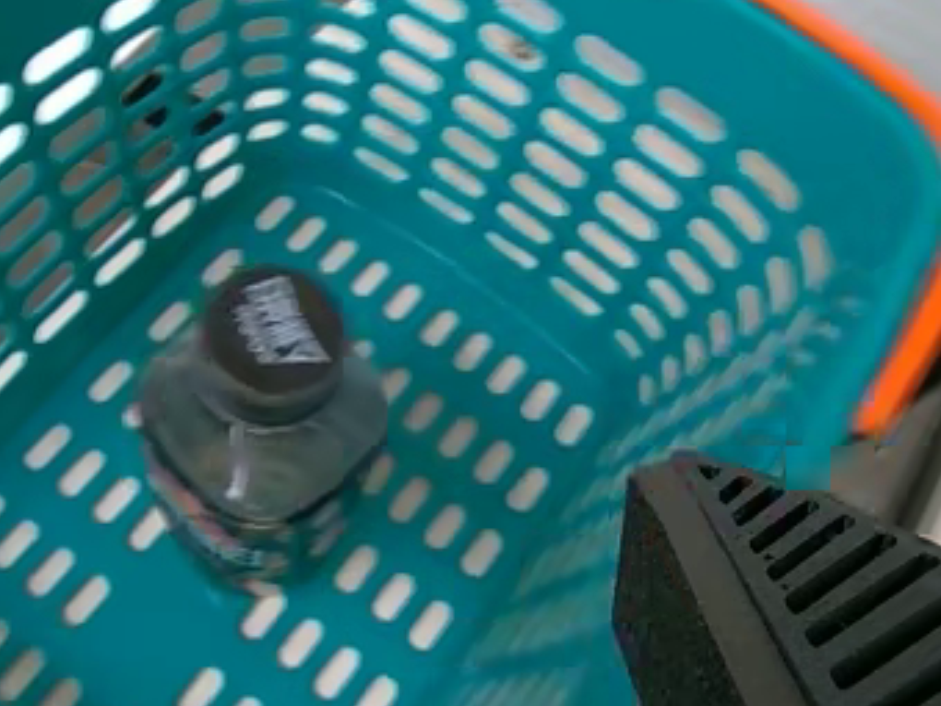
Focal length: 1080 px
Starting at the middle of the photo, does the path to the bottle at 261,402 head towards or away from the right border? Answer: away from
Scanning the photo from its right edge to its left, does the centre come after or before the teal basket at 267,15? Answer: before
